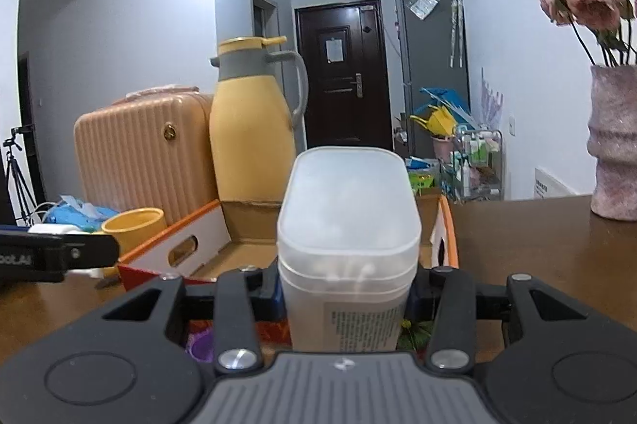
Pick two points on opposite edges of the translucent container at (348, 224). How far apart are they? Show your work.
Physical size ≈ 3.7 cm
Edge pixels: (277, 249), (418, 249)
Size in the image = 418 - 277 = 141 px
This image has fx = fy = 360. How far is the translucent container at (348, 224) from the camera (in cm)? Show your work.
Depth = focal length × physical size / size in the image = 360 × 3.7 / 141 = 9.4 cm
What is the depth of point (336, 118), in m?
4.746
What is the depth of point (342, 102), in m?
4.687
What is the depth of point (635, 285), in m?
0.283
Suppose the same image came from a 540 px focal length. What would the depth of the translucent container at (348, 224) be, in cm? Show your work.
Depth = focal length × physical size / size in the image = 540 × 3.7 / 141 = 14.2 cm
